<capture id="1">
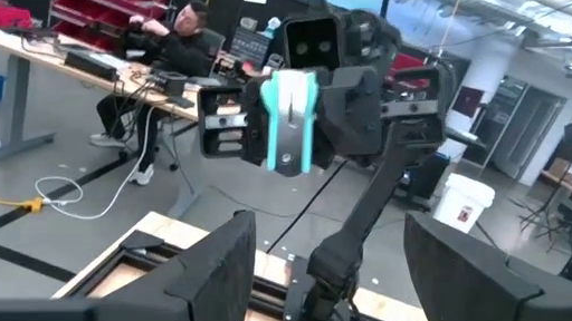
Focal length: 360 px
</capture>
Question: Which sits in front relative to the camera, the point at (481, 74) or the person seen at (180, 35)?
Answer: the person seen at (180, 35)

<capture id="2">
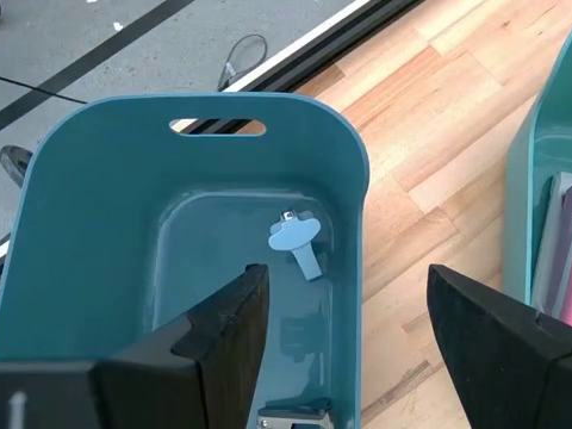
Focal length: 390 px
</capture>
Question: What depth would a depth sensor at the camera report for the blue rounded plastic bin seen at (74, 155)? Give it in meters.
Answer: roughly 0.24 m

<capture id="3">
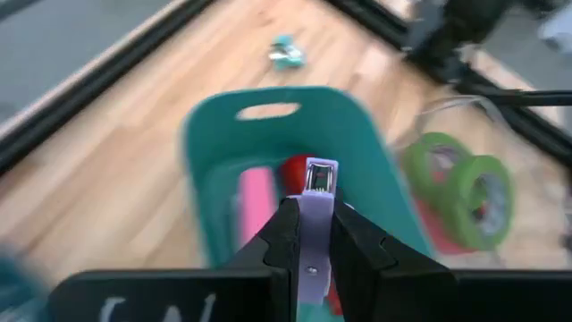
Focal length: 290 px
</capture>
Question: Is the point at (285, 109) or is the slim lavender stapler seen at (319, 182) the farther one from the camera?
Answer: the point at (285, 109)

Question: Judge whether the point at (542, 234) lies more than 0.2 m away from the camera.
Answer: yes

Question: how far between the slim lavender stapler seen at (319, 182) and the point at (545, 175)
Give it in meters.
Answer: roughly 0.67 m

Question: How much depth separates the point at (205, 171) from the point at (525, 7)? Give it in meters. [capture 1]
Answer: roughly 1.04 m

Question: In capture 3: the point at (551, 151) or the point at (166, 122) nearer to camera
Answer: the point at (166, 122)

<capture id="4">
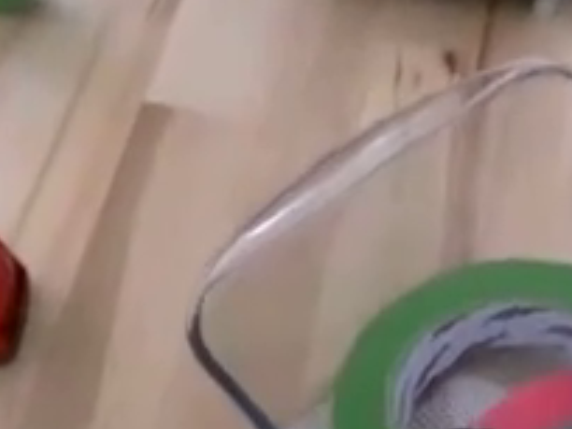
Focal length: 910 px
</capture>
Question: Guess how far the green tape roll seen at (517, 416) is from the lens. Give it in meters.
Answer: roughly 0.30 m

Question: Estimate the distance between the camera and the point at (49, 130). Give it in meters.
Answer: roughly 0.41 m

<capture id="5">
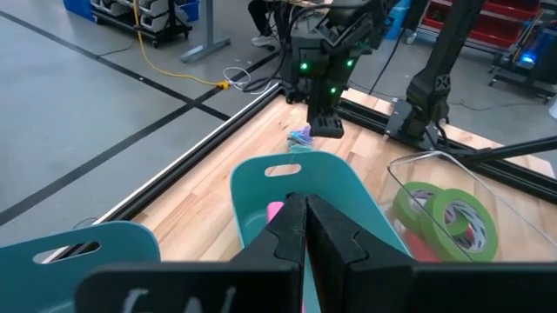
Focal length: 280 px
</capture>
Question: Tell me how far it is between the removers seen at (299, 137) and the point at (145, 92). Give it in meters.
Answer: roughly 1.98 m

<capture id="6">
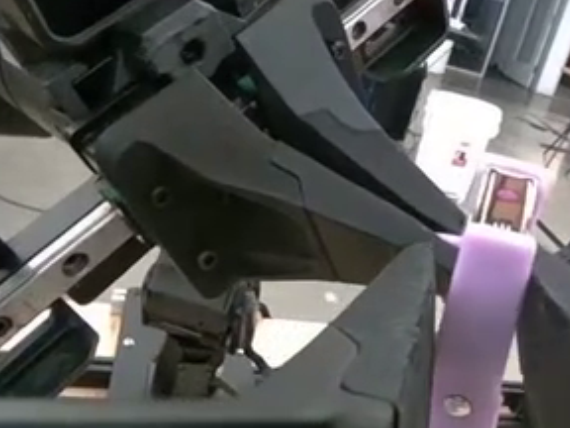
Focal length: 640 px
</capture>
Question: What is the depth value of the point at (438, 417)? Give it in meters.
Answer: roughly 0.10 m

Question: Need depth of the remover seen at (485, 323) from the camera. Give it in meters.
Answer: roughly 0.09 m

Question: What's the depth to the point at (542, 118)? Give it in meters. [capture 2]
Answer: roughly 0.28 m

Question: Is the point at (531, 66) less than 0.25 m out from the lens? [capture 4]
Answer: no

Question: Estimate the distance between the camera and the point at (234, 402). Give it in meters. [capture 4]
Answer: roughly 0.34 m

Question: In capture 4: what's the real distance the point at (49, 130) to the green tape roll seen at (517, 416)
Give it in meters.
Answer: roughly 0.23 m

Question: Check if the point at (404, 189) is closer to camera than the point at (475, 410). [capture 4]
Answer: no

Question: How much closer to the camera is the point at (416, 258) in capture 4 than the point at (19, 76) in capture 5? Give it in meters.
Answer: 1.74 m

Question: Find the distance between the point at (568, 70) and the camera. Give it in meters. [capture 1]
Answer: roughly 4.44 m

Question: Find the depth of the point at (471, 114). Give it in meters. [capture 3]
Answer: roughly 0.55 m

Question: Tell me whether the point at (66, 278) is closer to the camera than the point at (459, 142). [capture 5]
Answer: yes

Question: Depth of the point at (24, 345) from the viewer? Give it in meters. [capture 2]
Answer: roughly 0.21 m

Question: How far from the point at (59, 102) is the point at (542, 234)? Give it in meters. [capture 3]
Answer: roughly 0.72 m

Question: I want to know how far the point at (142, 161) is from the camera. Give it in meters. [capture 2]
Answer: roughly 0.27 m

